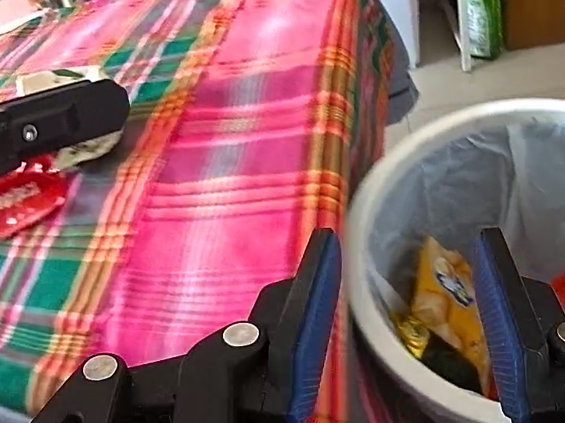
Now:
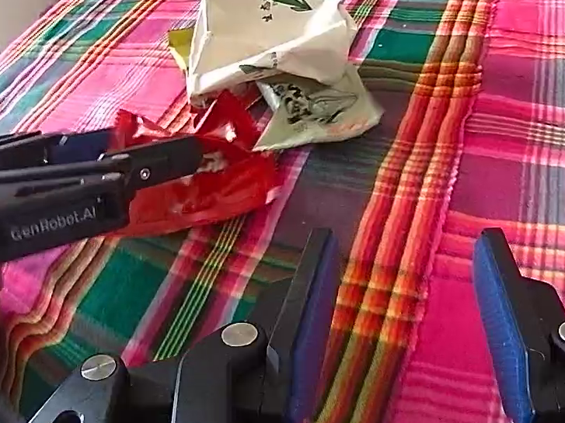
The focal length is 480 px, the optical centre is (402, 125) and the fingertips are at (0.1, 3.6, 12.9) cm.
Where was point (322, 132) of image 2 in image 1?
[89, 155]
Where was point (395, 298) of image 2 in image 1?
[118, 237]
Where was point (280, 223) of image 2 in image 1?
[66, 214]
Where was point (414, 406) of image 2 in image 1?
[123, 292]
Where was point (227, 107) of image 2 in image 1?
[38, 154]
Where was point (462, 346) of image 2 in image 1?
[153, 257]
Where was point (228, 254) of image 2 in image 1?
[39, 237]
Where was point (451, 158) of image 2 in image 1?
[162, 153]
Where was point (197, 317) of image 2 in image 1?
[22, 275]
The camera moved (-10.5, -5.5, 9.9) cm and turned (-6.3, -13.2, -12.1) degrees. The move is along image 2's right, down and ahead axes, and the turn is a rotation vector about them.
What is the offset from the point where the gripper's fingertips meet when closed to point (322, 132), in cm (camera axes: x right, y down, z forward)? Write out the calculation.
Match in image 1: (89, 155)
Lens distortion: too large to triangulate
Estimated depth ~ 22.1 cm
Right of the camera = (x - centre x) * depth / focal length = (322 - 402) * 22.1 / 480 = -3.7 cm
Down from the camera = (y - centre y) * depth / focal length = (132 - 125) * 22.1 / 480 = 0.3 cm
Offset = (right, down, depth) - fingertips = (-3.7, 0.3, 22.1) - (0.1, 3.6, 12.9) = (-3.8, -3.3, 9.2) cm
Would the fingertips close on that exact spot? no
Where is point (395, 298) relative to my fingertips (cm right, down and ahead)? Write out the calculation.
Match in image 1: (118, 237)
Lens distortion: significant, but it mostly cancels in the depth
With the camera's turn undone = (118, 237) rotated by (6.3, 13.2, 12.1) degrees = (244, 130)
Shift in y = 130 - 298 = -168 px
Pixels from centre = 130 - 125 = 5 px
Depth = (focal length * move down - pixels from centre * move ahead) / shift = (480 * (-5.5) - 5 * 9.9) / (-168) = (-2640 - 49.5) / (-168) = -2689.5 / (-168) = 16.0 cm
Right of the camera ~ -0.2 cm
Down from the camera ~ 6.1 cm
Offset = (right, down, depth) - fingertips = (-0.2, 6.1, 16.0) - (0.1, 3.6, 12.9) = (-0.3, 2.5, 3.1) cm
Would the fingertips close on that exact spot? no
